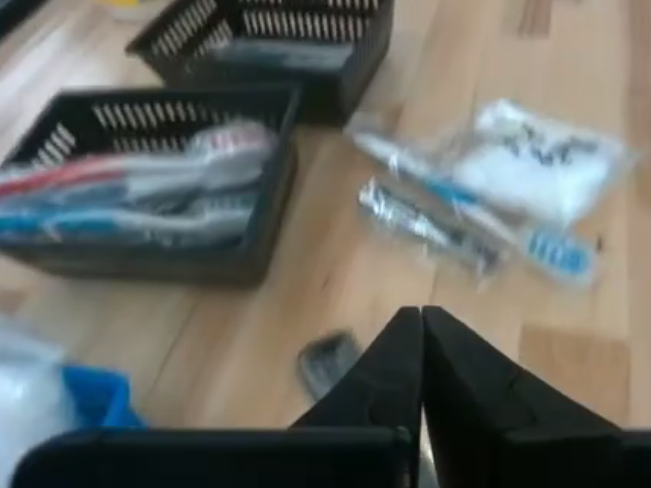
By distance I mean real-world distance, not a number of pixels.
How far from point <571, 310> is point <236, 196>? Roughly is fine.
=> 7 inches.
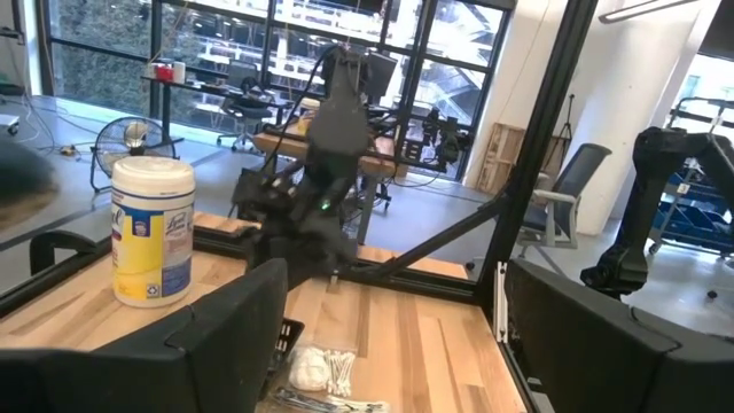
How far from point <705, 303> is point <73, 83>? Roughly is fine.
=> 276 inches.
